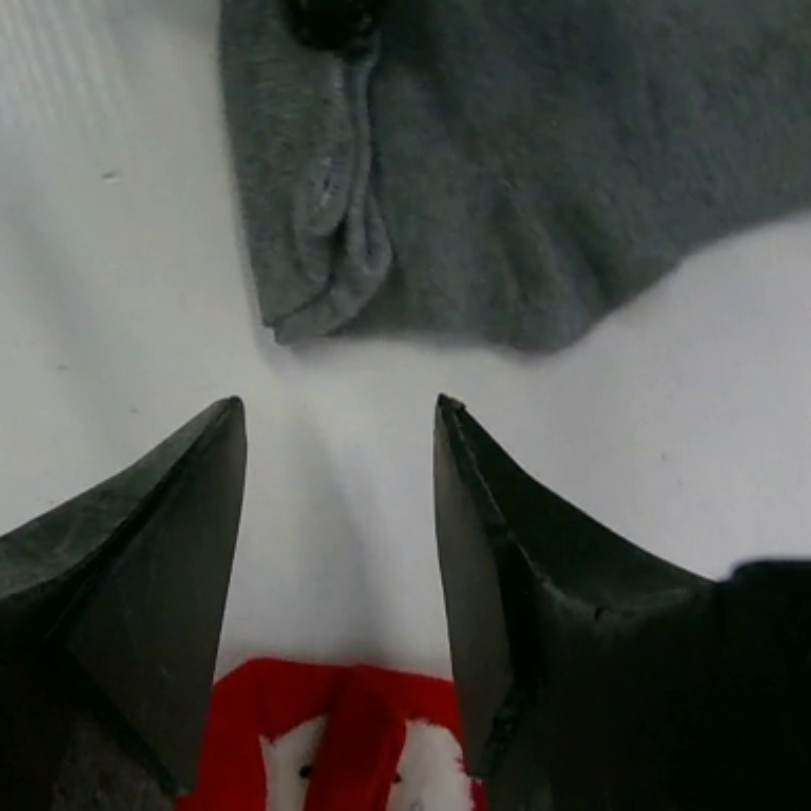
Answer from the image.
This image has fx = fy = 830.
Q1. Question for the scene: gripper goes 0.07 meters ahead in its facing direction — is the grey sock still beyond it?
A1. Yes.

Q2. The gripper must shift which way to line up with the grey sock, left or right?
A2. Right.

